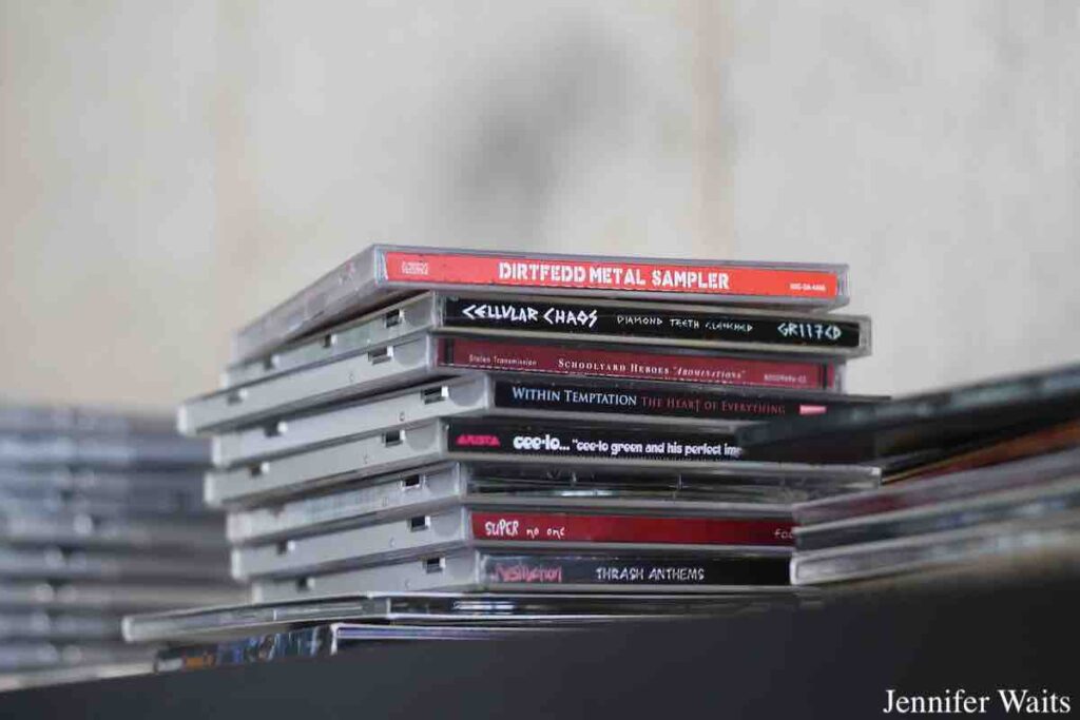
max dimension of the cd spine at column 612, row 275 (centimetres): 12
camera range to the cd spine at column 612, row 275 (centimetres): 71
